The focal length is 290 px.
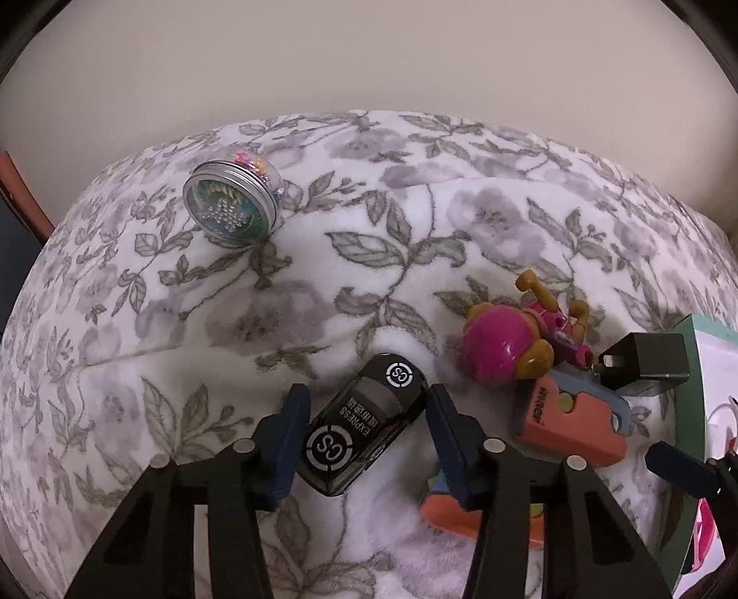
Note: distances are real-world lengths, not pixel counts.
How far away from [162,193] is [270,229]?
18.9 cm

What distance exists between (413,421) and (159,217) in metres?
0.294

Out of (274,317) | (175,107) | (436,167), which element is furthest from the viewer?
(175,107)

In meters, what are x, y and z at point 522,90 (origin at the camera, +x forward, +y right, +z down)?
(0.240, 0.179, -0.249)

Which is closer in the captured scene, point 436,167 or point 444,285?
point 444,285

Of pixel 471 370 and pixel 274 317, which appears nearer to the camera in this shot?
pixel 471 370

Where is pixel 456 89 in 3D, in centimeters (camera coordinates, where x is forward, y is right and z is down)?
(26.5, 10.3, -24.8)

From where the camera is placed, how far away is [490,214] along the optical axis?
0.635 feet

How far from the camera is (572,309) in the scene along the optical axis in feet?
0.431

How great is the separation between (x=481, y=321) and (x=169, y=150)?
0.478 meters

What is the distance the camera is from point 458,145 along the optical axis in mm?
250

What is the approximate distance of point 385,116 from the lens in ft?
0.942

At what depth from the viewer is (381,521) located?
0.104 meters

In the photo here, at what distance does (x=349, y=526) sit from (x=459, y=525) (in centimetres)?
5.1

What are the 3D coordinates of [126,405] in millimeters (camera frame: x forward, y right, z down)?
(132, -160, 67)

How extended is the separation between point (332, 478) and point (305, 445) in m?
0.017

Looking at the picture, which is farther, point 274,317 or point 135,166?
point 135,166

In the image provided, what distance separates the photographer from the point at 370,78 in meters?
0.276

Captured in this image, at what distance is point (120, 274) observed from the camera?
0.199m

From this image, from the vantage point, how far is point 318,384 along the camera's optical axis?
0.447 feet

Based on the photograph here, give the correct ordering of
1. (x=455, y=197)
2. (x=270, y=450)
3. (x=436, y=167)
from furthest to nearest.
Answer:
1. (x=436, y=167)
2. (x=455, y=197)
3. (x=270, y=450)

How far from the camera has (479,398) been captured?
0.132 meters

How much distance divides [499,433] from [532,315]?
0.060m
